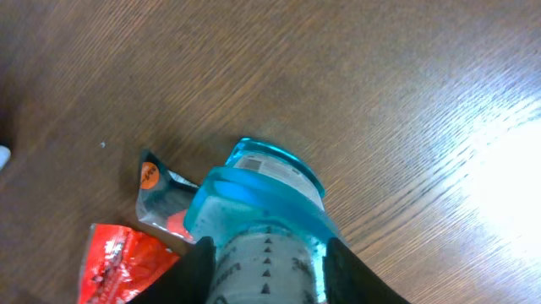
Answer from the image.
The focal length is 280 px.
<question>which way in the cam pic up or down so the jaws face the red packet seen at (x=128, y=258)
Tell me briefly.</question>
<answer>Go down to aim at the red packet seen at (x=128, y=258).</answer>
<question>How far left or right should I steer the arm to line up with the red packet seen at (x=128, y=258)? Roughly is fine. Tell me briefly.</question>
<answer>Around 12 cm to the left.</answer>
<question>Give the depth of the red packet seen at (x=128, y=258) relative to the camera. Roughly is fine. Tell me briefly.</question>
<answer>I'd estimate 23 cm.</answer>
